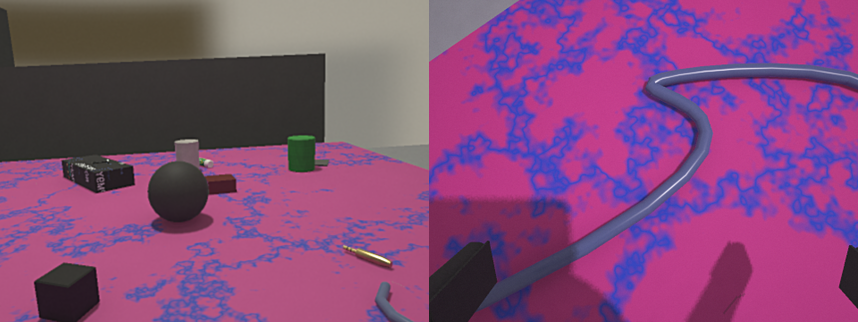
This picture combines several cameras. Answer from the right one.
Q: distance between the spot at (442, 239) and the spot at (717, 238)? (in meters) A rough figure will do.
Around 0.12 meters.
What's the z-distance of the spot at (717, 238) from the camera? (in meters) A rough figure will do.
I'd estimate 0.13 meters.
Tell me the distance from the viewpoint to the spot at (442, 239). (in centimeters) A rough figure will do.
Close to 12 centimeters.
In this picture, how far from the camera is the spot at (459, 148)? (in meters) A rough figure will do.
About 0.13 meters.
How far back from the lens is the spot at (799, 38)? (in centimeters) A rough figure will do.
It's roughly 16 centimeters from the lens.
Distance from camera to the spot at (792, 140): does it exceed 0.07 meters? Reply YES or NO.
YES
